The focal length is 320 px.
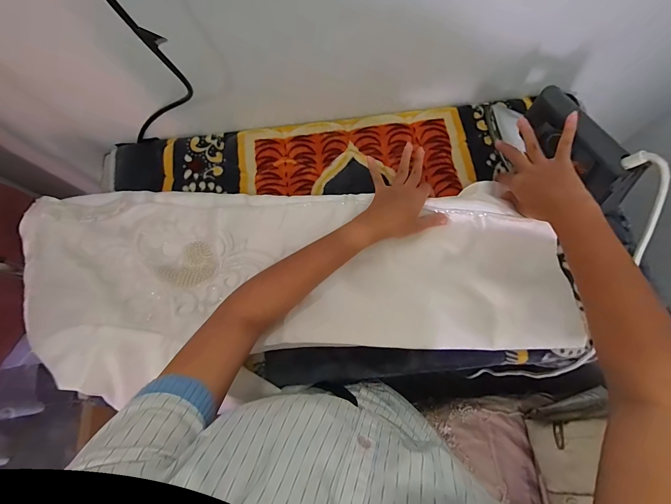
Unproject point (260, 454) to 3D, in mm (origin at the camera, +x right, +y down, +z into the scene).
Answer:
(-51, 139, 220)

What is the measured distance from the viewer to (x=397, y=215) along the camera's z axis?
0.409 m

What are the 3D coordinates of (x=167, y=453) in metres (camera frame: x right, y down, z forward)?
(-0.116, 0.139, 0.222)

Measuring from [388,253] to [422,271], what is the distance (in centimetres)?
5.0

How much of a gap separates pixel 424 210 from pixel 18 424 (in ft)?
3.333

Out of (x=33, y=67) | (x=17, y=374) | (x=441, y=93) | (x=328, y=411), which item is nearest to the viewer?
(x=328, y=411)

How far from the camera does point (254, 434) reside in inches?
9.28

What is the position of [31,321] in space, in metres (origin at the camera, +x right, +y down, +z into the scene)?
(-0.380, 0.087, 0.400)

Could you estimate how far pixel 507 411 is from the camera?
2.574ft

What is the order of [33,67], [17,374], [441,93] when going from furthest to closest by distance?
[17,374], [441,93], [33,67]

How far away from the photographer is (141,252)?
1.458 feet

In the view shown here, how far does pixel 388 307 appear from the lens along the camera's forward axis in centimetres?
41.9

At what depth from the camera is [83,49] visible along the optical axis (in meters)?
0.413

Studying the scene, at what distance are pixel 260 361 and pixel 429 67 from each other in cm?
48.1

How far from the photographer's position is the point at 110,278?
0.423 m

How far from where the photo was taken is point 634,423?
243 mm

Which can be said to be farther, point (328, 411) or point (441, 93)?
point (441, 93)

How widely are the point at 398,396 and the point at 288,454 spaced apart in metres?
0.257

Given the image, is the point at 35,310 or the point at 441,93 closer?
the point at 35,310

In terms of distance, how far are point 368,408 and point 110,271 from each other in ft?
1.256

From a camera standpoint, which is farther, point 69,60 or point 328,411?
point 69,60

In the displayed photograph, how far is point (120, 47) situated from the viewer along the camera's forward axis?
17.63 inches

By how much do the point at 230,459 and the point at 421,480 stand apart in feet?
0.448
